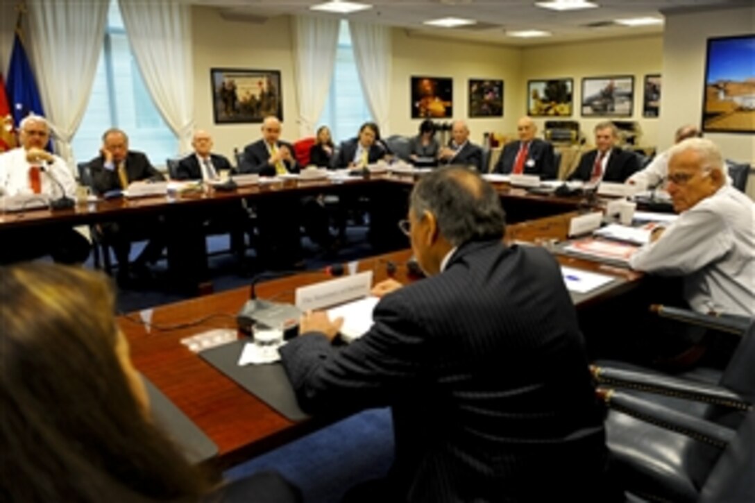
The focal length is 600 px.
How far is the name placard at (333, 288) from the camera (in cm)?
183.8
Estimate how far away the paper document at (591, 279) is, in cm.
213.9
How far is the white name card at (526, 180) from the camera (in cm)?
468.4
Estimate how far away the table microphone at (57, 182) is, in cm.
386.3
